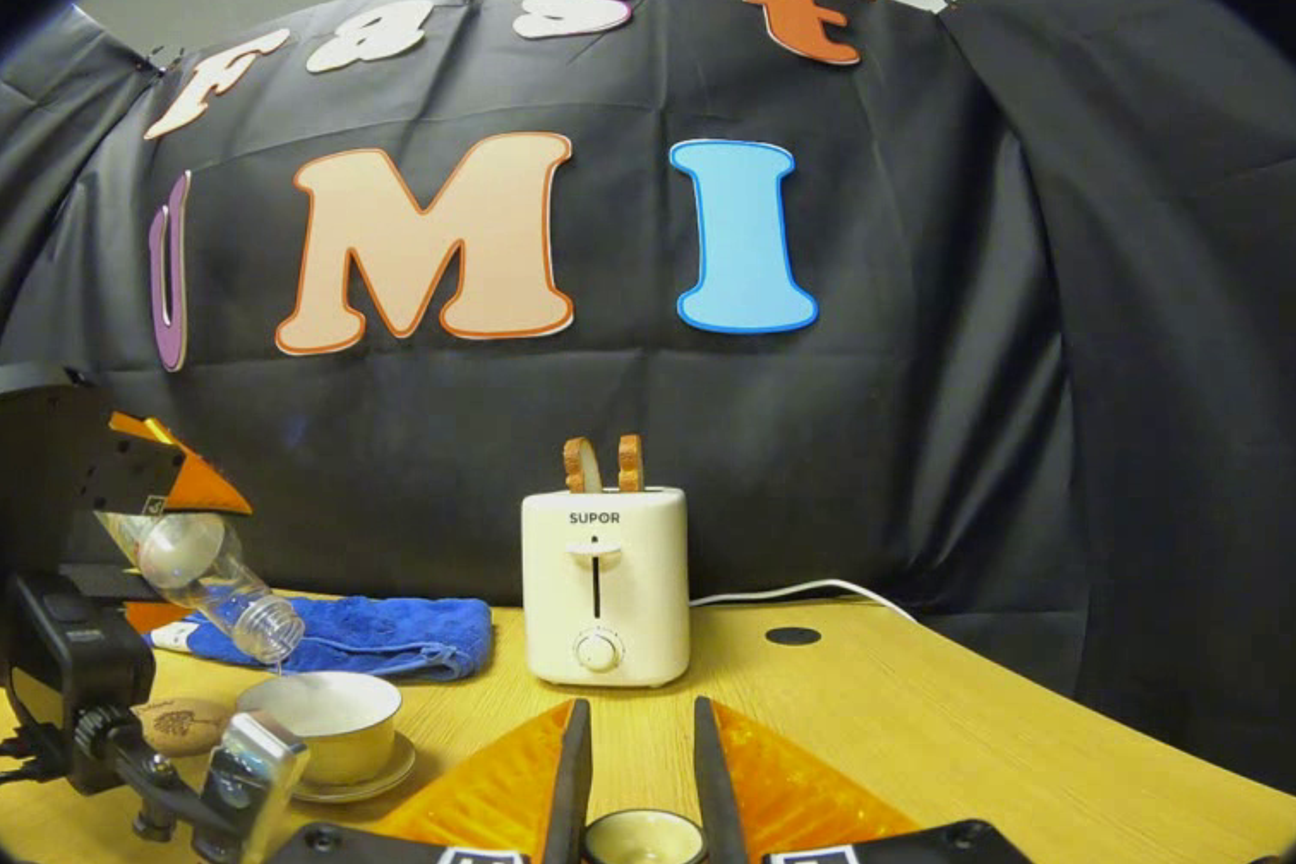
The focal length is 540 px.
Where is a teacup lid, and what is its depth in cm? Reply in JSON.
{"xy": [643, 847], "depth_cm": 9.0}
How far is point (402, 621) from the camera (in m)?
0.467
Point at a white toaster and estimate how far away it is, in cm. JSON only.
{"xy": [602, 587], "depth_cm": 37.8}
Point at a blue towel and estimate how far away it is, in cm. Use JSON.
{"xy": [374, 636], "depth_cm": 41.2}
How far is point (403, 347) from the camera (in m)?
0.568
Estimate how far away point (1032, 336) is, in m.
0.550
